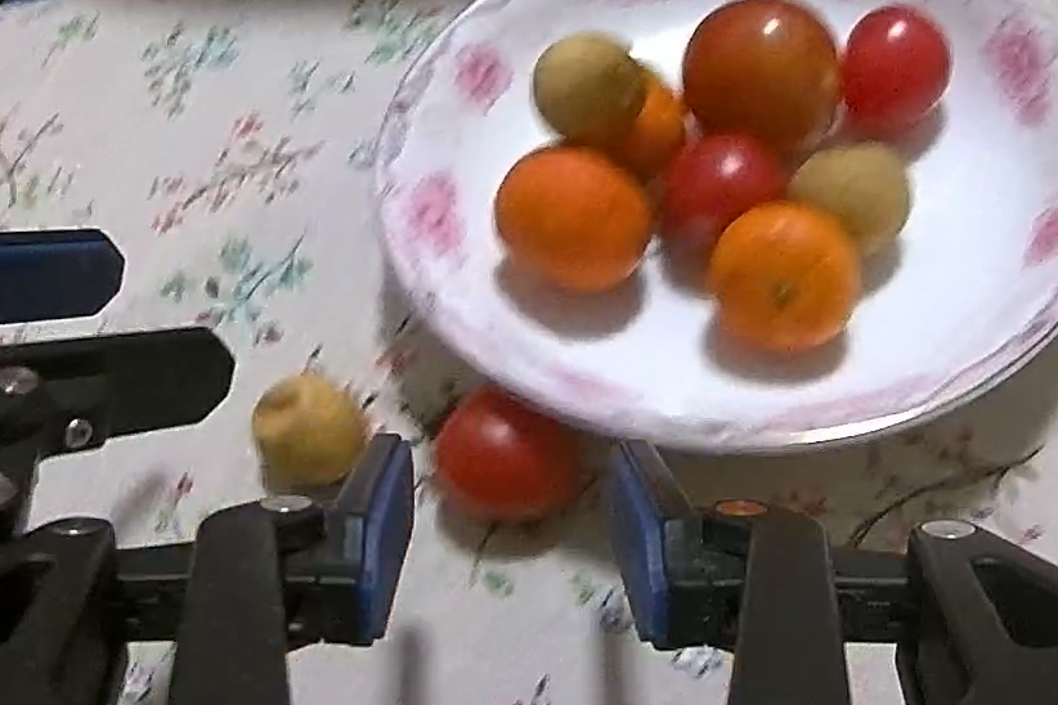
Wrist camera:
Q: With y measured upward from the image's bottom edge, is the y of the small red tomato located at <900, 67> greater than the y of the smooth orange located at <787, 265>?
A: yes
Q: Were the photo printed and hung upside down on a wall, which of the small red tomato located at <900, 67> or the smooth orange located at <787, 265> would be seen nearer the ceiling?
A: the smooth orange
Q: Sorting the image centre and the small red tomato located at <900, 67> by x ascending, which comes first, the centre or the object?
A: the centre
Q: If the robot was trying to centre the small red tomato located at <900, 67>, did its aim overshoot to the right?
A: no
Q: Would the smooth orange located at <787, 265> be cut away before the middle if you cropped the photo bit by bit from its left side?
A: no
